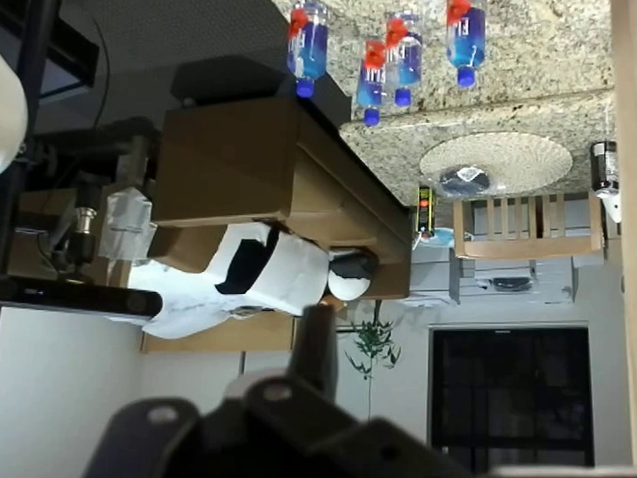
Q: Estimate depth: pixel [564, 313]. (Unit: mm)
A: 4739 mm
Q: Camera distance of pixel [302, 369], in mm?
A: 126 mm
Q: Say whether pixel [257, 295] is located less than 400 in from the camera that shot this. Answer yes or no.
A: Yes
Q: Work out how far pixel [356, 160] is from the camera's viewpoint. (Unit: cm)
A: 379.4 cm
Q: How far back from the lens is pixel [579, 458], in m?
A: 4.463 m
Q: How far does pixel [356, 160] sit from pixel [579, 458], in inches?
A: 107.2 in
